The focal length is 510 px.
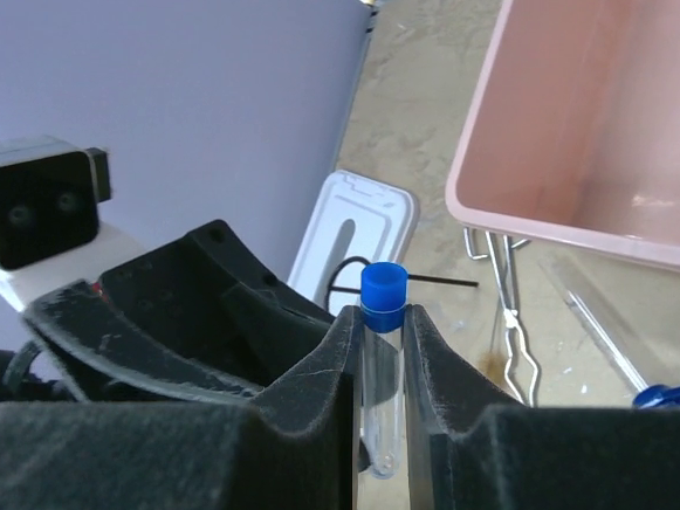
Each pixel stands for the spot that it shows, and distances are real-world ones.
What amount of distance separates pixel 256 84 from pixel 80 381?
26.73 inches

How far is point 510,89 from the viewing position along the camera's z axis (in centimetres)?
40.6

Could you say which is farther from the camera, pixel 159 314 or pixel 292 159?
pixel 292 159

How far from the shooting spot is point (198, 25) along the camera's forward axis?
73.2 cm

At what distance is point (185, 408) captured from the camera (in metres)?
0.04

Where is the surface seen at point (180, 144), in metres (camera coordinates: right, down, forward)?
(-0.221, -0.155, 0.739)

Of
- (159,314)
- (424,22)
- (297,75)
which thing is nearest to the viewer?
(159,314)

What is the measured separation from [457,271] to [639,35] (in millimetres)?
289

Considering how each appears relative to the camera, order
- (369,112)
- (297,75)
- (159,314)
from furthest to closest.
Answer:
(297,75)
(369,112)
(159,314)

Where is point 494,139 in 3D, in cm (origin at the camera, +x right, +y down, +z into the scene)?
(12.8, -9.5, 41.0)

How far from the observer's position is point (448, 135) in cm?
61.9

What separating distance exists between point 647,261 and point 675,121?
208 millimetres

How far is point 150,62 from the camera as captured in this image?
2.311 ft

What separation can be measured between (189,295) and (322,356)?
133mm

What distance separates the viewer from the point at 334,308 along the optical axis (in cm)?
70.3

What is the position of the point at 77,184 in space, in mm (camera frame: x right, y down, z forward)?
(-104, -28, 214)

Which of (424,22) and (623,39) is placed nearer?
(623,39)

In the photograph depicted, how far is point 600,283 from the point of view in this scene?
1.392 ft

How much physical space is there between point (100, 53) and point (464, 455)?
0.75 meters

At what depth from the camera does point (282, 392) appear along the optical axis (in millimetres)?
85

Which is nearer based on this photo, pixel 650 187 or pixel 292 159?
pixel 650 187

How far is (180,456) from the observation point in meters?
0.03

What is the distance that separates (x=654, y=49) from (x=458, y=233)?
0.26 metres
